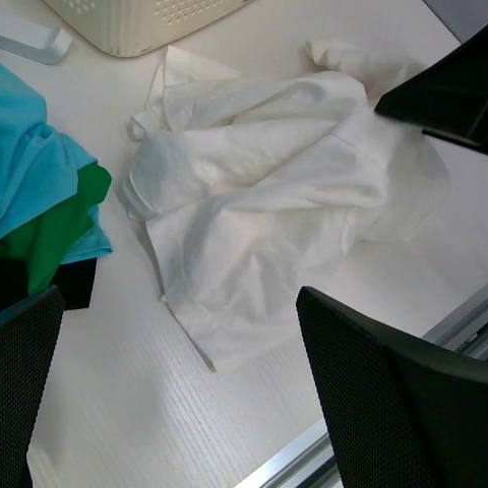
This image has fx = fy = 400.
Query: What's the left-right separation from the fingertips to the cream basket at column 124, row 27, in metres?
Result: left by 0.059
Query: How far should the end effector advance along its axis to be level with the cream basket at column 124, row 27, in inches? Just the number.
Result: 12.8
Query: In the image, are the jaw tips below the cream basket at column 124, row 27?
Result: yes
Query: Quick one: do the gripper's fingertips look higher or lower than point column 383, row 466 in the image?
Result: higher
